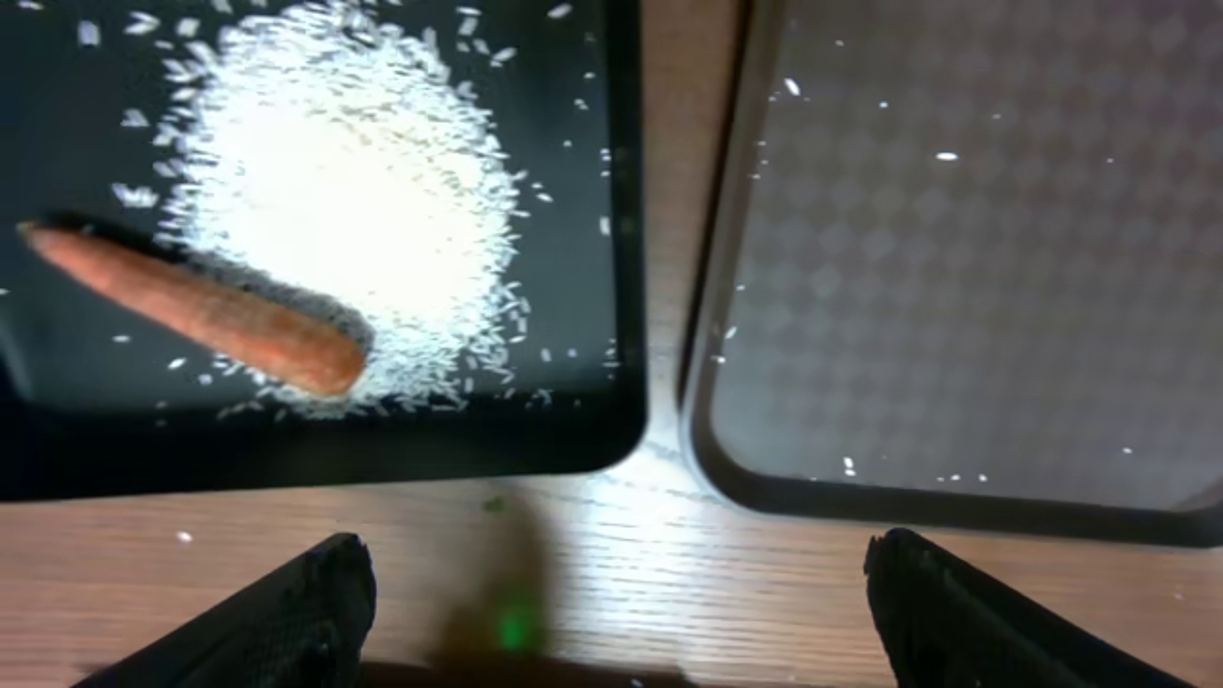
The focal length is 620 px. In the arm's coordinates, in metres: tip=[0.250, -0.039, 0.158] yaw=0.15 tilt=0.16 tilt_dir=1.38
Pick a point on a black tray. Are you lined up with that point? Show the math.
Black tray: at (383, 450)
Where the gripper would land: (593, 303)
Error right in the picture ≈ -0.086 m
Error up in the picture ≈ -0.058 m
Picture right, in the arm's axes = (cos(yaw), sin(yaw)) = (cos(0.15), sin(0.15)) = (0.989, 0.149)
Picture up, in the arm's axes = (-sin(yaw), cos(yaw)) = (-0.149, 0.989)
Move = error right × picture right + error up × picture up = -0.086 × (0.989, 0.149) + (-0.058) × (-0.149, 0.989) = (-0.076, -0.070) m
Target = tip + move = (0.250, -0.039) + (-0.076, -0.070) = (0.174, -0.109) m
Length of the move = √((-0.076)² + (-0.070)²) = 0.103 m
Lined up (within 0.02 m)? 0.103 ≥ 0.02, so no
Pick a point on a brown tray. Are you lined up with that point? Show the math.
Brown tray: at (956, 287)
Where the gripper would land: (593, 303)
Error right in the picture ≈ 0.152 m
Error up in the picture ≈ 0.007 m
Picture right, in the arm's axes = (cos(yaw), sin(yaw)) = (cos(0.15), sin(0.15)) = (0.989, 0.149)
Picture up, in the arm's axes = (-sin(yaw), cos(yaw)) = (-0.149, 0.989)
Move = error right × picture right + error up × picture up = 0.152 × (0.989, 0.149) + 0.007 × (-0.149, 0.989) = (0.149, 0.030) m
Target = tip + move = (0.250, -0.039) + (0.149, 0.030) = (0.399, -0.009) m
Length of the move = √(0.149² + 0.030²) = 0.152 m
Lined up (within 0.02 m)? 0.152 ≥ 0.02, so no
